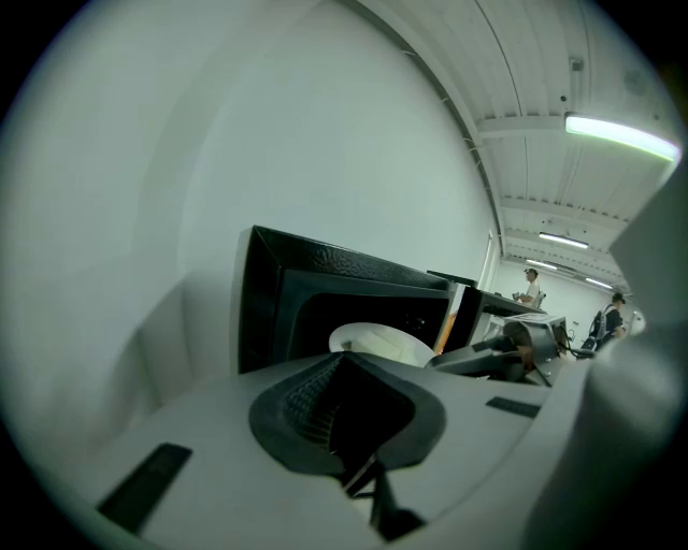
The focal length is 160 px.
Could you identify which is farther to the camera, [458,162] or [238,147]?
[458,162]

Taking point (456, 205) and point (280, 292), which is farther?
point (456, 205)

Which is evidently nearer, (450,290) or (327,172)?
(450,290)

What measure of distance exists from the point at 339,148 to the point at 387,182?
0.305 metres

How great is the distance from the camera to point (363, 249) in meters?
0.760

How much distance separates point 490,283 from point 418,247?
4.120 m

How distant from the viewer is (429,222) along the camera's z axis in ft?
3.430

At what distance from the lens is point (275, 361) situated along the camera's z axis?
0.098m

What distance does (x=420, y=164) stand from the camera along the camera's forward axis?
86.6 cm

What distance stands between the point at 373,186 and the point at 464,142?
1.610 meters

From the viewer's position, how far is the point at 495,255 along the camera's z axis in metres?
3.093

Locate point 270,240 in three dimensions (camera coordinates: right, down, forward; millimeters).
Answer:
(-39, -18, 82)

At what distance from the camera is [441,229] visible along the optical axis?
1.168 meters

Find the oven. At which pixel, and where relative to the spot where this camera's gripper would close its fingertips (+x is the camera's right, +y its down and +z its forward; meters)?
(321, 289), offset (-0.023, -0.043, -0.003)

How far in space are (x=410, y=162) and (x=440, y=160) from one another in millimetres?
446

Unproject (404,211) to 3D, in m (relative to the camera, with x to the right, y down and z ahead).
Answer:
(0.348, -0.363, 0.867)

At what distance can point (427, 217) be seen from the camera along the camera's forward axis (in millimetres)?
1016

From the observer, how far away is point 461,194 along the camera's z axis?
1310mm

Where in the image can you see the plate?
(380, 345)
